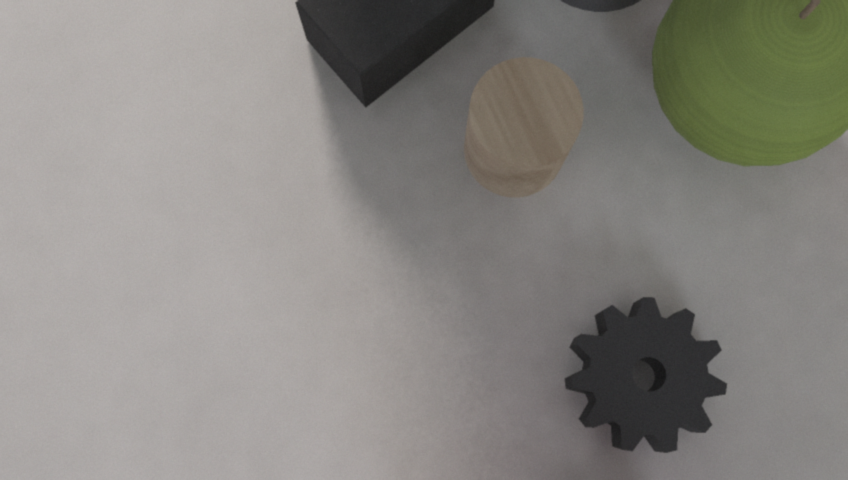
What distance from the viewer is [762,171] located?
1.155 feet

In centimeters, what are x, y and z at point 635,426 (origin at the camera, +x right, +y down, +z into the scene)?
(7.5, 6.6, 31.6)

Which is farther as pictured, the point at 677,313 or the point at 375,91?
the point at 375,91

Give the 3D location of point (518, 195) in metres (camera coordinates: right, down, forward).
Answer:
(0.037, -0.017, 0.347)

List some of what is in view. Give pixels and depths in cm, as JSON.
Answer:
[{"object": "gear", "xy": [667, 364], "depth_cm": 32.0}]

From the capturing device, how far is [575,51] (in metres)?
0.362

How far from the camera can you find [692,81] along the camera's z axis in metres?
0.304

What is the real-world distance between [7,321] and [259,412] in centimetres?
10.3

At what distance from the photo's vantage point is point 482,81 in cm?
31.3

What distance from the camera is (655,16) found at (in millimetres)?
365

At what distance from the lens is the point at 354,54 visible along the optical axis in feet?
1.066

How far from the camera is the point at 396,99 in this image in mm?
358

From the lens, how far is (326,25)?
1.073 feet

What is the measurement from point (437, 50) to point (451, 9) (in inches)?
1.14

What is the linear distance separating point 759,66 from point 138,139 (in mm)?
231

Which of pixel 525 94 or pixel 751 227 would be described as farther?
pixel 751 227
